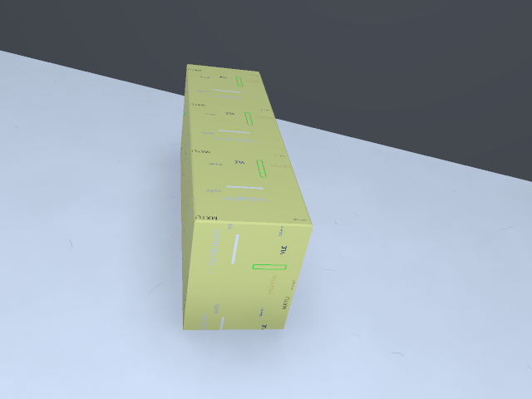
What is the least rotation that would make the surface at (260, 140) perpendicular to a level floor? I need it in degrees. 90
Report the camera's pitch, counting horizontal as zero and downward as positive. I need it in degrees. 35
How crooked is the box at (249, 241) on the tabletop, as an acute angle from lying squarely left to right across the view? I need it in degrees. 81
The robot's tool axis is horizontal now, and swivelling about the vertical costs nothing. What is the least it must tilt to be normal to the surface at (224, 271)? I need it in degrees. 0
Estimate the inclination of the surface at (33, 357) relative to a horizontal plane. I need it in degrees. 0
